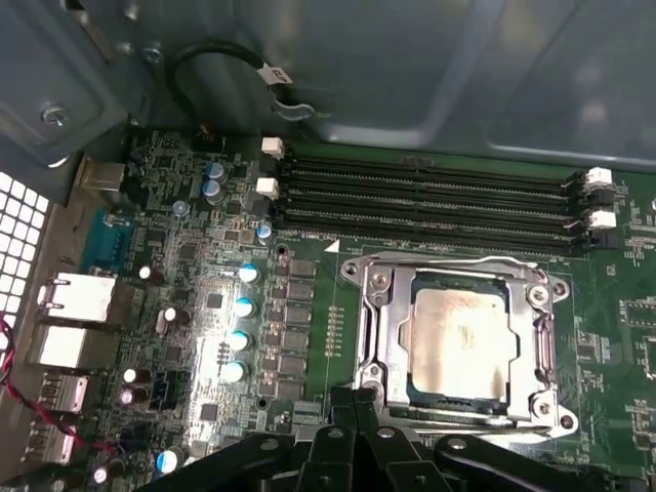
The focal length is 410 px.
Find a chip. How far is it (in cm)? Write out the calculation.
Pixel: (294, 340)
Edges: (282, 340), (308, 340)
Apparent span = 308 - 282 = 26 px
Real span ≈ 1.1 cm
Depth = focal length * real span / apparent span = 410 * 1.1 / 26 = 17.3 cm
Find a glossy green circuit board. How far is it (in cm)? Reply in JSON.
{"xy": [607, 318], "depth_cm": 17.9}
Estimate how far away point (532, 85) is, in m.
0.152
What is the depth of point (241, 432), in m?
0.165
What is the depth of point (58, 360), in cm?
14.5
